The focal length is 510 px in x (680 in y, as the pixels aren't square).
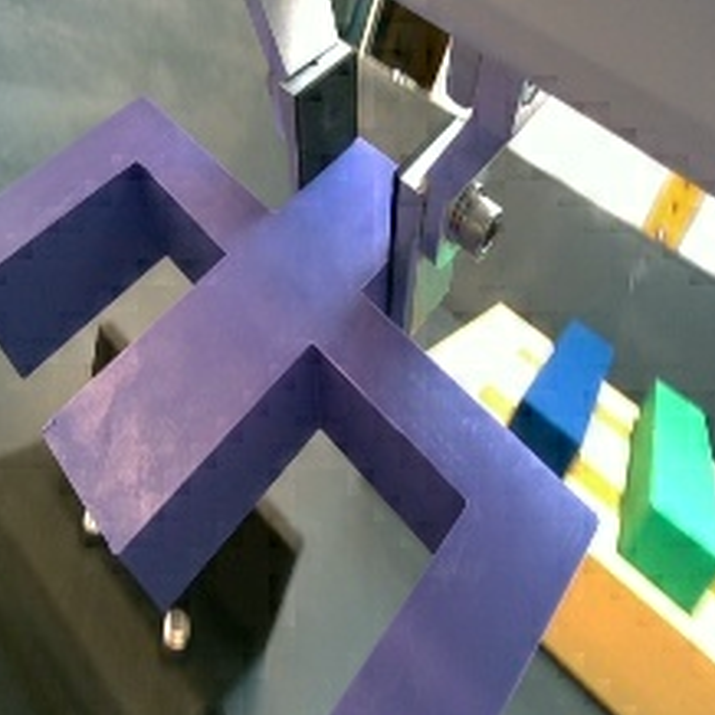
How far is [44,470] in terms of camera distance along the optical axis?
0.697 ft

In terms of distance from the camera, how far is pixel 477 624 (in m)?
0.087

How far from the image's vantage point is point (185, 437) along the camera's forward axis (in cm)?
10.2

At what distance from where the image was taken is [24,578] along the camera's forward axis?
169mm

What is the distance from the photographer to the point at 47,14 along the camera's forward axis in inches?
14.45

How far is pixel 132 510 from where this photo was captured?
9.5 centimetres

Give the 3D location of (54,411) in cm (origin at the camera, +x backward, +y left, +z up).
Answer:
(-24.8, 15.1, -2.0)

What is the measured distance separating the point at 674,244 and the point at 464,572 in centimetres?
54.5

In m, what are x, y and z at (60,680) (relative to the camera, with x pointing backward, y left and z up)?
(-0.138, 0.083, -0.068)

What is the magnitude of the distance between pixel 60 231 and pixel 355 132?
8.3 centimetres

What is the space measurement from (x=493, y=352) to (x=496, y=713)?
1.074ft

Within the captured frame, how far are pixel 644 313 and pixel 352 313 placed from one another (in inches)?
18.77

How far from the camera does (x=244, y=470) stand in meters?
0.113

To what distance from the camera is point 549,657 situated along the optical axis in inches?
10.87

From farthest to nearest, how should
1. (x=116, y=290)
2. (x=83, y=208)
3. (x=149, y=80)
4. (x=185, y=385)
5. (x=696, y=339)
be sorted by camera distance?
1. (x=696, y=339)
2. (x=149, y=80)
3. (x=116, y=290)
4. (x=83, y=208)
5. (x=185, y=385)

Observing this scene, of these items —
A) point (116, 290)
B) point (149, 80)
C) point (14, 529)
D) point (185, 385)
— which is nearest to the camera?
point (185, 385)

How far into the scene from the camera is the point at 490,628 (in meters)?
0.087

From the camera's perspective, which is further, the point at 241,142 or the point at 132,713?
the point at 241,142

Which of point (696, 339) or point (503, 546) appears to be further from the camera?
point (696, 339)

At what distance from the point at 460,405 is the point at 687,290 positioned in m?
0.479

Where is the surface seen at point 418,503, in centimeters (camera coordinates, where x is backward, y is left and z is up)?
(-11.3, -1.3, -2.4)

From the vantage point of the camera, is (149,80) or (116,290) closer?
(116,290)

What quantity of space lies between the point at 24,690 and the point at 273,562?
87 mm
